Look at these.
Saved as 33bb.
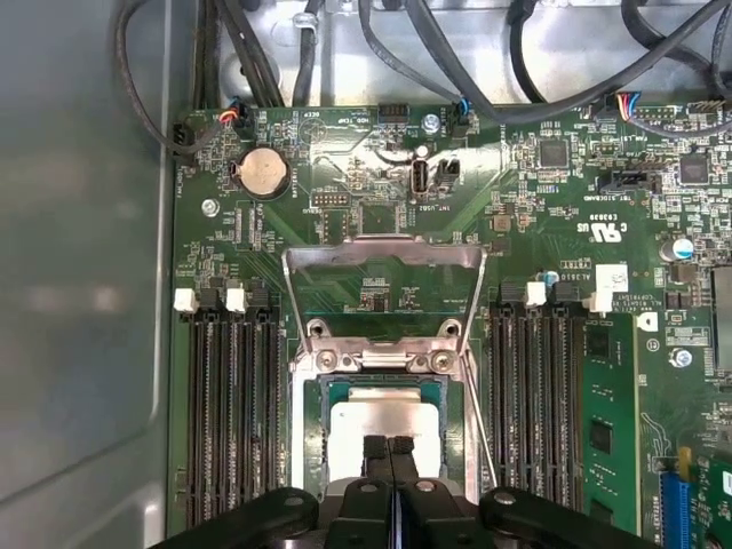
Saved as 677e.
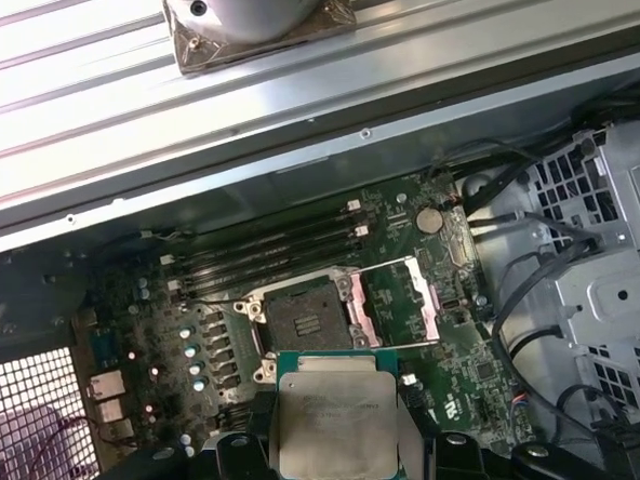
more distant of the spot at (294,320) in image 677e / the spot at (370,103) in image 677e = the spot at (294,320) in image 677e
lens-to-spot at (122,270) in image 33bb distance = 16.2 cm
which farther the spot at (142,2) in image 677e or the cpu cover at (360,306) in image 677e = the spot at (142,2) in image 677e
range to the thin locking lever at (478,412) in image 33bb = 18.3 cm
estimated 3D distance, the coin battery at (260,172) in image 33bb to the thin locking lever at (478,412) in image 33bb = 13.3 cm
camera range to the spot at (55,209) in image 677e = 19.1 cm
